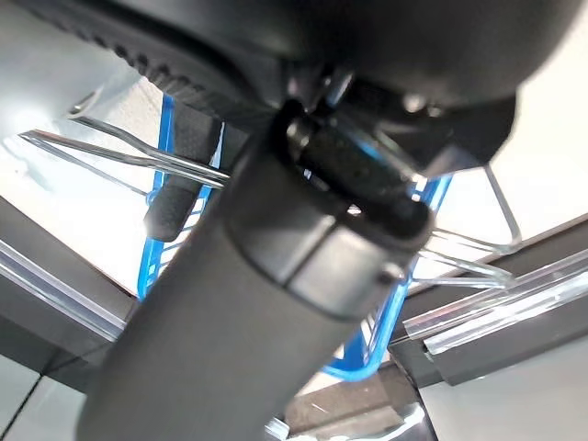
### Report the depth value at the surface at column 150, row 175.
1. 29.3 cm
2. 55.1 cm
2.

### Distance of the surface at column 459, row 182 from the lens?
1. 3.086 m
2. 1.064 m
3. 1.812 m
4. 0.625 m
4.

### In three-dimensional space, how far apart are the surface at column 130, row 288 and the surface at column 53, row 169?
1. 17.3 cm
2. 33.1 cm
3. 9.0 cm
2.

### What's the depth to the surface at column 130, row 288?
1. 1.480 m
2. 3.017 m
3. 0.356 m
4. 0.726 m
4.

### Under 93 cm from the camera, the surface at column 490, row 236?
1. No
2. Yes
2.

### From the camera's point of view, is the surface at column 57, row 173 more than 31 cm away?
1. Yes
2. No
1.

